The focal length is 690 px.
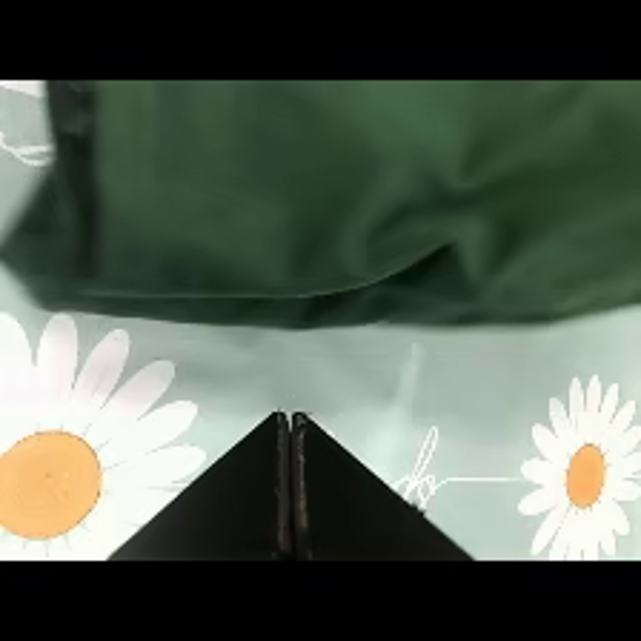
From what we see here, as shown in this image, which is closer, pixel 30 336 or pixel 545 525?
pixel 30 336

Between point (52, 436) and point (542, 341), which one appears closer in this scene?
point (52, 436)

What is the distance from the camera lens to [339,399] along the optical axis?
0.307 meters

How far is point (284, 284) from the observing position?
29.0 centimetres

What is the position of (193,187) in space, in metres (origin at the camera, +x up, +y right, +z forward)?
(0.057, -0.041, 0.270)

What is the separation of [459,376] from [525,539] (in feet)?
0.357

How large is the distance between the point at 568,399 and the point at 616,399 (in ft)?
0.160

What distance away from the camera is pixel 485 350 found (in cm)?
36.0

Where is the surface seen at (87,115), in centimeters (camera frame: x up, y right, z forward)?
(7.6, -7.5, 24.3)

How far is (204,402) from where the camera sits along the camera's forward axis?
0.887 feet

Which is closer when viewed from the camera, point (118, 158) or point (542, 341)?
point (118, 158)

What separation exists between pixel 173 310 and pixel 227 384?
3.8 cm

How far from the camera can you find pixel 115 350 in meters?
0.250

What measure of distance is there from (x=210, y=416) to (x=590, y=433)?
0.837 ft

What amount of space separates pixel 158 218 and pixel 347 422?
12.3 centimetres

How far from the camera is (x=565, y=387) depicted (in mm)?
397

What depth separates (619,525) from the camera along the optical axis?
17.07 inches

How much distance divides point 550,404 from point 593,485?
68mm

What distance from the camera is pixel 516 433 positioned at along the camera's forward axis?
1.230ft

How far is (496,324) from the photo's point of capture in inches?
14.32

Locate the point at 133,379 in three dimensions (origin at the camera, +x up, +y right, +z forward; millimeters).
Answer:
(-18, -61, 254)
